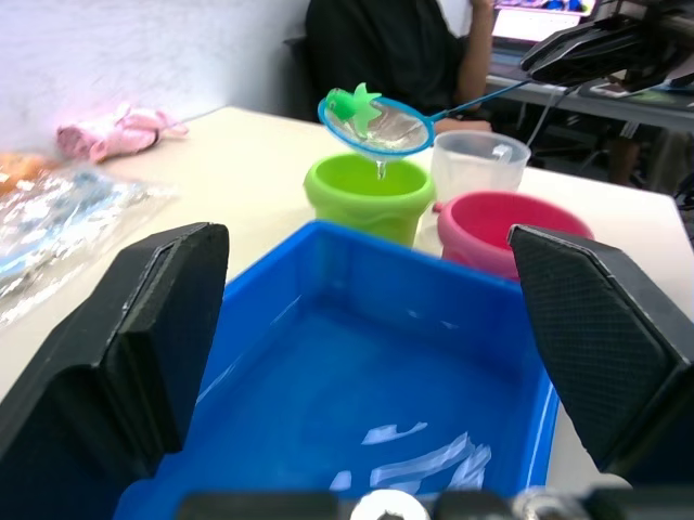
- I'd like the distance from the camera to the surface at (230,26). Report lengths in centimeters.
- 78.9 cm
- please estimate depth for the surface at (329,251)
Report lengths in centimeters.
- 31.7 cm
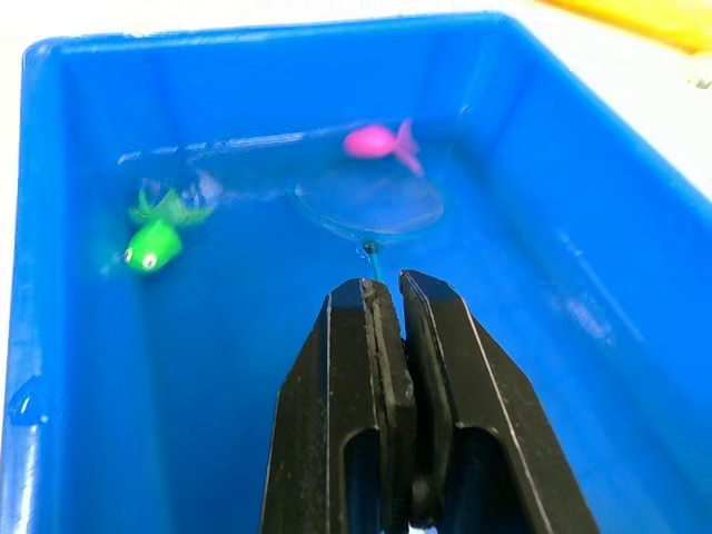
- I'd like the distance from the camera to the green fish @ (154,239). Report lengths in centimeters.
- 16.5 cm
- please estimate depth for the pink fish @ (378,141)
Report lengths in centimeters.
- 21.7 cm
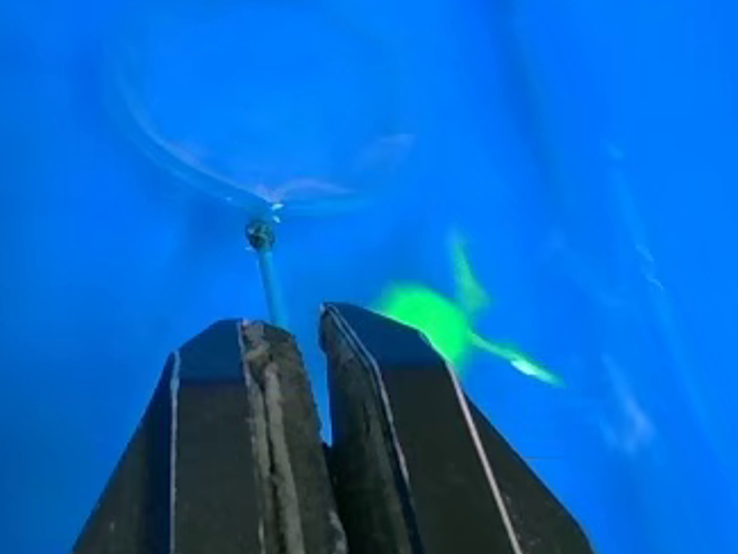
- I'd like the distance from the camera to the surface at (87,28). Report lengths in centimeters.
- 16.7 cm
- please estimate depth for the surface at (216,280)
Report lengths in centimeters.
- 16.0 cm
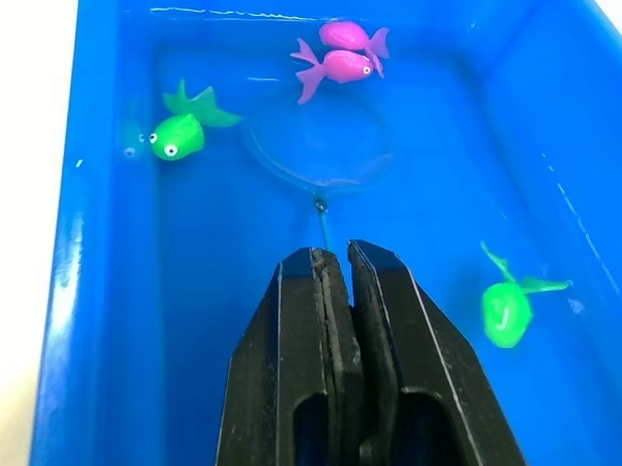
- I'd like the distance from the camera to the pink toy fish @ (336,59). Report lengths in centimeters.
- 19.0 cm
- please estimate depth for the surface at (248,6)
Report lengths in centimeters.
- 18.9 cm
